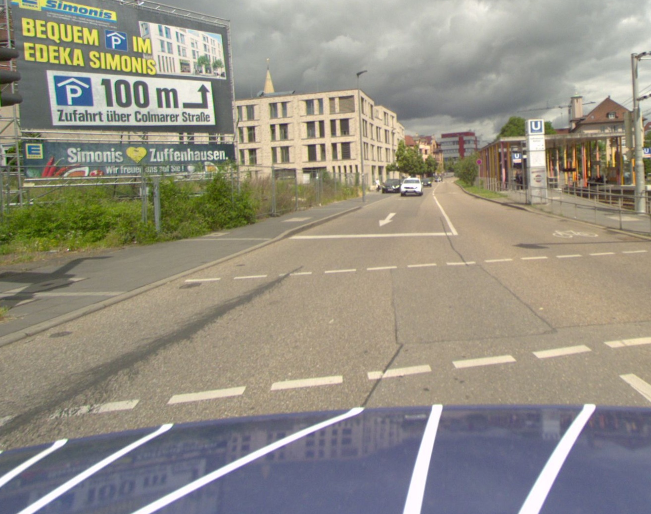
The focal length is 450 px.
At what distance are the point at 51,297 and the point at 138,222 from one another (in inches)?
204

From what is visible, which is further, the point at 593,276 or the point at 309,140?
the point at 309,140

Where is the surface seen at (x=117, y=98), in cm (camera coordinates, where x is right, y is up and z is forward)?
(-619, 498, 1530)

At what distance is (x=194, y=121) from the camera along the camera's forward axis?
660 inches

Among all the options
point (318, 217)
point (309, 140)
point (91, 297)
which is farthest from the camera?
point (309, 140)

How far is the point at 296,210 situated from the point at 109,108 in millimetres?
8559

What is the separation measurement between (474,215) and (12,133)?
2868 centimetres

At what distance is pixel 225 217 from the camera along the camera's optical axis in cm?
1493

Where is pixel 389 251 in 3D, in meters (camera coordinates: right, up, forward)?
(1.49, 0.11, 10.20)

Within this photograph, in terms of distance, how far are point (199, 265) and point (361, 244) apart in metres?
3.69

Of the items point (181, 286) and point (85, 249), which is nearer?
point (181, 286)

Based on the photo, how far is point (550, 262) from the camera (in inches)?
310

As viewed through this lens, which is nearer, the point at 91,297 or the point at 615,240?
the point at 91,297

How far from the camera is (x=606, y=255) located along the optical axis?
324 inches

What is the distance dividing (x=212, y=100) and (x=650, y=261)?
593 inches

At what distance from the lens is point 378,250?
1041 cm

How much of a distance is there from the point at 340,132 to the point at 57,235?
5484 cm

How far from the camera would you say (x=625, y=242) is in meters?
9.50

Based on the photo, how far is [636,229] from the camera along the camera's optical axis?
36.9 feet

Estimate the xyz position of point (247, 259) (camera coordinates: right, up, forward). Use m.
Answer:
(-1.53, 0.00, 10.49)

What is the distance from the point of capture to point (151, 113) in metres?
15.9

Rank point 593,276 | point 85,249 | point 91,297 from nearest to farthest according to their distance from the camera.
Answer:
point 593,276
point 91,297
point 85,249

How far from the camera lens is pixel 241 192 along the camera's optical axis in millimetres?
18473
